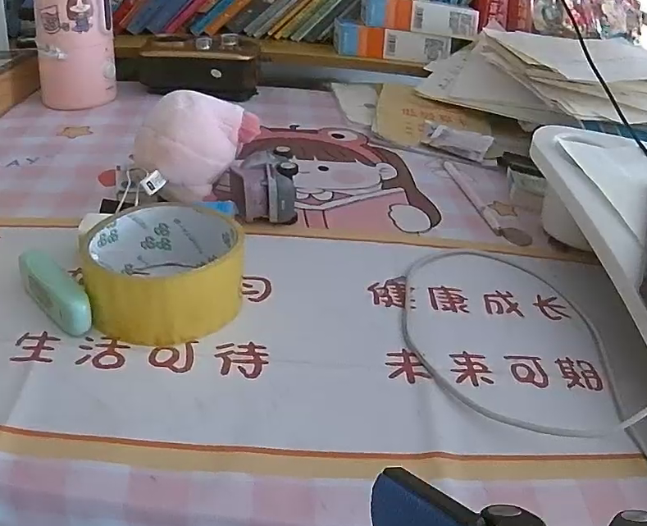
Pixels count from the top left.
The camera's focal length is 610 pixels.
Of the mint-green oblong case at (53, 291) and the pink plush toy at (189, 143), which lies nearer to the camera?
The mint-green oblong case
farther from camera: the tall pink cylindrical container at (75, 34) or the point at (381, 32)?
The point at (381, 32)
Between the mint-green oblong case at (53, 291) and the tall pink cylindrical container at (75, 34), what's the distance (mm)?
~387 millimetres
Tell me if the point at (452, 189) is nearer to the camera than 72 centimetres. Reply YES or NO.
YES
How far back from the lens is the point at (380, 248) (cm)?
~42.6 centimetres
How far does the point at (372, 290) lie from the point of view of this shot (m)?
~0.381 metres
